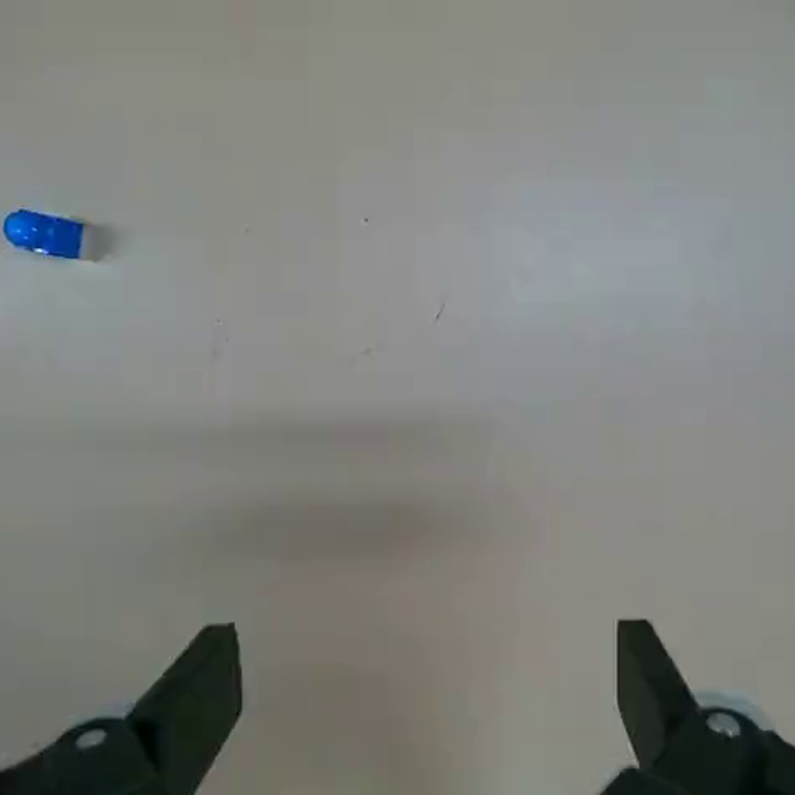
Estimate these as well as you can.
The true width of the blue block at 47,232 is 3 centimeters.
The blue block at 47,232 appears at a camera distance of 49 centimeters.
